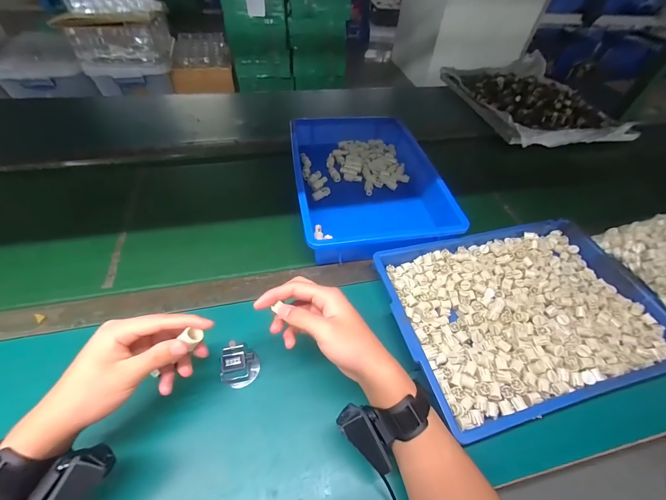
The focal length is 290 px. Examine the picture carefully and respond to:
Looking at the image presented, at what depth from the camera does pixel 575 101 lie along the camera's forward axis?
901mm

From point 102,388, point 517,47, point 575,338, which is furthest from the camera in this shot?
point 517,47

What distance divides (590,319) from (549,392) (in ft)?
0.603

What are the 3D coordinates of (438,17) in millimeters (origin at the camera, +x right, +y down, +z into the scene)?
(704, -1550, 1967)

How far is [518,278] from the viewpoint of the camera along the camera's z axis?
0.514m

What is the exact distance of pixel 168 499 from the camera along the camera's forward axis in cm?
32.0

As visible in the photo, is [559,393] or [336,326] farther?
[559,393]

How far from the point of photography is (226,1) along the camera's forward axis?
1696mm

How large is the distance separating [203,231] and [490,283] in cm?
59.1

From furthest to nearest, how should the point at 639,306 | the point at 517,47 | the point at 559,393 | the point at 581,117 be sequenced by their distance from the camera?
1. the point at 517,47
2. the point at 581,117
3. the point at 639,306
4. the point at 559,393

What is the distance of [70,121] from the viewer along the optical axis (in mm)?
1667

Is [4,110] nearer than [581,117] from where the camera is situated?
No

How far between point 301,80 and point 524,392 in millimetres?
2221

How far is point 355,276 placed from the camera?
53.9 centimetres

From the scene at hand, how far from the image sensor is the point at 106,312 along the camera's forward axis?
462mm

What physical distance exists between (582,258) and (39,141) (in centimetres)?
232.9

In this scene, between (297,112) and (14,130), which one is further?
(297,112)

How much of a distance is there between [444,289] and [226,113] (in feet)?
6.798

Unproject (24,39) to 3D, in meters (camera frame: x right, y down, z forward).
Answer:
(-1.834, -1.251, 1.752)

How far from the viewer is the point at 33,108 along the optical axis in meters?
1.496

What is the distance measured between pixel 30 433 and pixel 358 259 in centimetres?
45.6

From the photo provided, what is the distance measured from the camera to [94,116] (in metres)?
1.787

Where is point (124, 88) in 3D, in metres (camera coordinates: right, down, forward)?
(-1.274, -0.990, 1.805)
